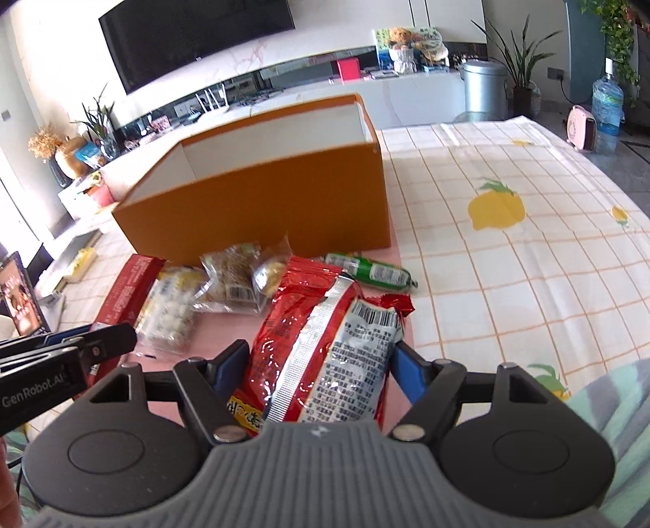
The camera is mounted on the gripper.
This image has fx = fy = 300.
Q: What's the depth of the spot at pixel (287, 367) in this frame? I need it in centimeters.
A: 11.7 centimetres
Q: How far does the camera sit from the spot at pixel (523, 94)? I need it in centimeters.
A: 130.9 centimetres
Q: Distance from the spot at pixel (397, 271) to the spot at pixel (411, 84)? I need it in centimeters.
A: 157.2 centimetres
Q: Can you tell me which is farther away, the spot at pixel (78, 246) or the spot at pixel (161, 362)?
A: The spot at pixel (78, 246)
Q: Camera-to-spot at pixel (314, 415) range? I need it in centimeters.
A: 10.5 centimetres
Q: Can you see whether the spot at pixel (411, 84) or the spot at pixel (397, 271) is farther from the camera?
A: The spot at pixel (411, 84)
